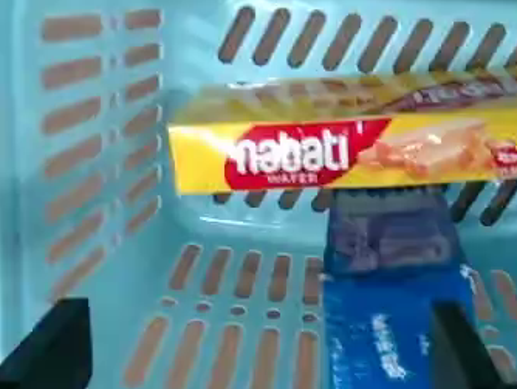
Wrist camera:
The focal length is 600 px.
> Side offset from my fingertips to the blue packet at (x=393, y=332)?
right by 0.04 meters
> How do I get my jaws over to the long yellow box at (x=378, y=148)? Need all three directions.
right by 0.05 meters / up by 0.02 meters / forward by 0.14 meters
> remaining end effector advance to the blue packet at (x=393, y=332)?
approximately 0.06 meters
> Where is the blue packet at (x=393, y=332) vertically relative to where my hand is pointing, in the wrist camera image?
down by 0.04 meters
